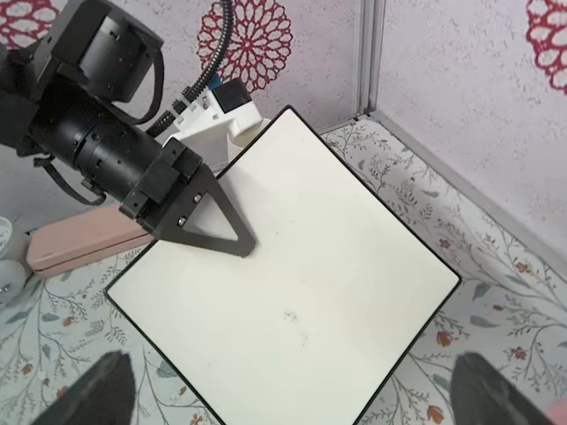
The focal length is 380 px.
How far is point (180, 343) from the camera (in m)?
0.306
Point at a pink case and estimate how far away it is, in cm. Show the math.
Position in the image: (95, 234)
Edge pixels: (77, 215), (93, 261)
Apparent span = sqrt((93 - 77)^2 + (261 - 215)^2) = 49 px
Actual span ≈ 6.9 cm
Depth = focal length * actual span / apparent span = 380 * 6.9 / 49 = 53.5 cm
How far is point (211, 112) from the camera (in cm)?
34.7
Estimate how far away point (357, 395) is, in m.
0.308
